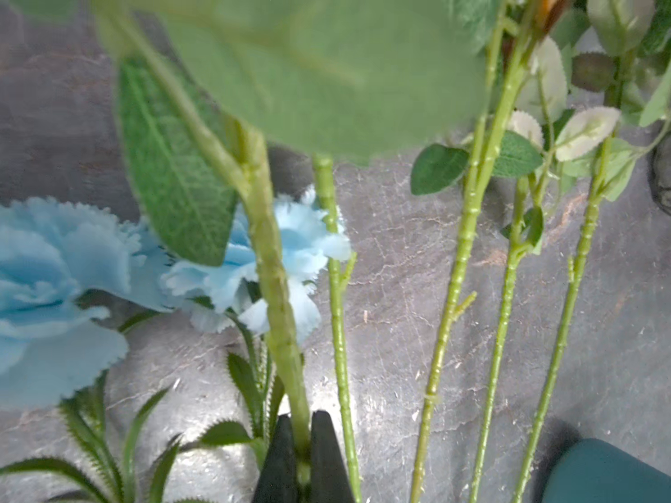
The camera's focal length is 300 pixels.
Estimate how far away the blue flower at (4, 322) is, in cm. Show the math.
Actual size: about 4.3 cm
Edges: (4, 206), (4, 408)
Size in pixels = 408 - 206 = 202 px
Depth = focal length * actual size / size in pixels = 300 * 4.3 / 202 = 6.4 cm
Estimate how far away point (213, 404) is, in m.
0.138
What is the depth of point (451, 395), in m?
0.198
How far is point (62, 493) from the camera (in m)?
0.119
